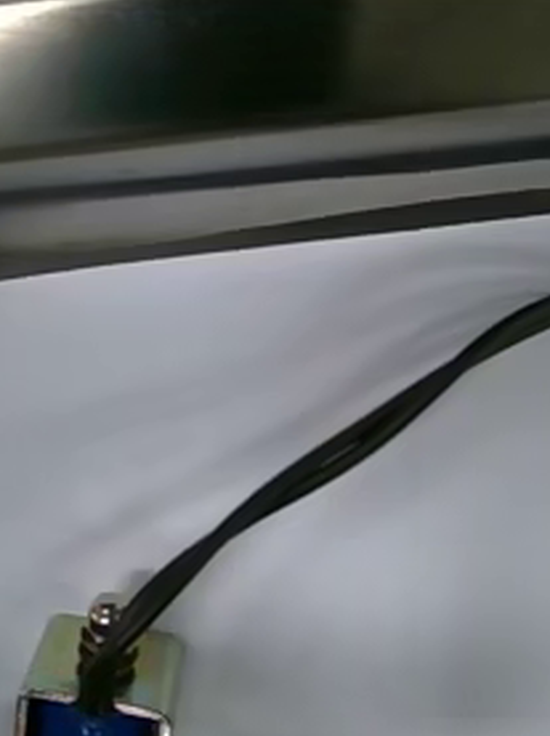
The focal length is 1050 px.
Input: I'd like to know which is nearer the camera: point (9, 136) or point (508, 240). Answer in a sentence.
Output: The nearer to the camera, of point (9, 136) and point (508, 240), is point (9, 136).
Input: I need the actual distance from point (381, 697) to point (147, 27), not the on-screen one. In inches, please. A rough figure will do. Answer in a sentence.
Output: Measured point to point, point (381, 697) and point (147, 27) are 3 inches apart.
Input: From the camera, how far is point (219, 646) in inches? A rough figure will do. Answer in a sentence.
Output: The z-distance from the camera to point (219, 646) is 4 inches.
Input: What is the direct line distance between point (219, 646) and point (508, 240) in inches? A rough figure will do. Answer in a sentence.
Output: The distance separating point (219, 646) and point (508, 240) is roughly 2 inches.
